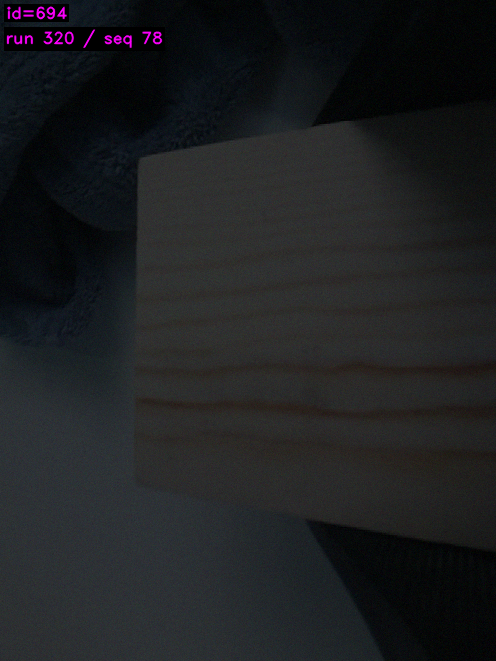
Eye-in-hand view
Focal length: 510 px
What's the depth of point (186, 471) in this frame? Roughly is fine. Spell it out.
Ten centimetres.
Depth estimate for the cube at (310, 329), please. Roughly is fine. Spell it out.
Nine centimetres.
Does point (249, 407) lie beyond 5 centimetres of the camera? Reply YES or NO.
YES.
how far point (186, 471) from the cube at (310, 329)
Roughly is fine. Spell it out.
Four centimetres.
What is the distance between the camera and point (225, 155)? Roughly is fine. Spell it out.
Ten centimetres.
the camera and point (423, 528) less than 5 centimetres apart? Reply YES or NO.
NO.
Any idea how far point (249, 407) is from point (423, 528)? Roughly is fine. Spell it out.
Three centimetres.
